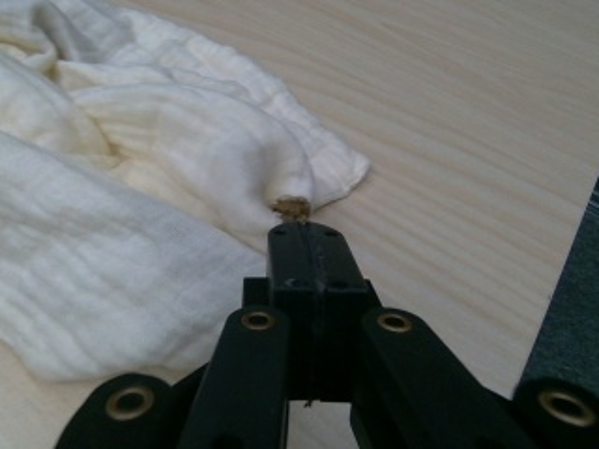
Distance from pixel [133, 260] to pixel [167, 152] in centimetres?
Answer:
6.2 centimetres
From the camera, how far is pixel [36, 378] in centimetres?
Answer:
10.3 centimetres
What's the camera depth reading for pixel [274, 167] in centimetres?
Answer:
16.0 centimetres
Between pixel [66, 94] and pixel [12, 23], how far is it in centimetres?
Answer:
5.3 centimetres
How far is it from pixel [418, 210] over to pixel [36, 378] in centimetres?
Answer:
14.7 centimetres
